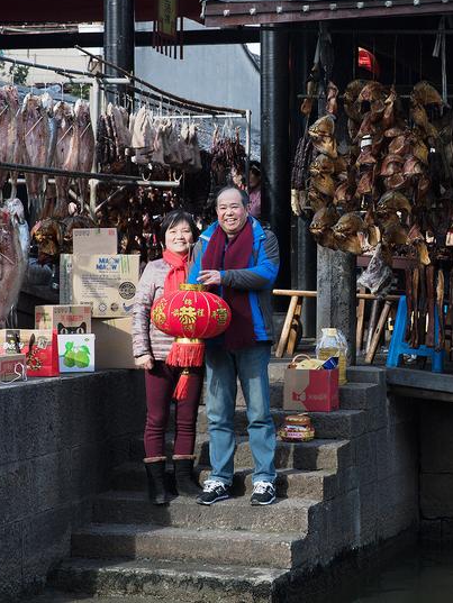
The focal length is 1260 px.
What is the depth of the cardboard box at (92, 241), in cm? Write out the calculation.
Endpoints: (72, 241), (117, 241)
Actual span ≈ 33.2 cm
Span in the image = 117 − 72 = 45 px
Depth = focal length × actual span / span in the image = 1260 × 33.2 / 45 = 929.6 cm
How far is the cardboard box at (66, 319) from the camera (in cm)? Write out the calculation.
Endpoints: (34, 319), (91, 319)
Actual span ≈ 38.9 cm
Span in the image = 91 − 34 = 57 px
Depth = focal length × actual span / span in the image = 1260 × 38.9 / 57 = 859.9 cm
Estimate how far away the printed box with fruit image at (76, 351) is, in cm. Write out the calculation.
Endpoints: (76, 333), (76, 373)
Actual span ≈ 26.6 cm
Span in the image = 373 − 333 = 40 px
Depth = focal length × actual span / span in the image = 1260 × 26.6 / 40 = 837.9 cm
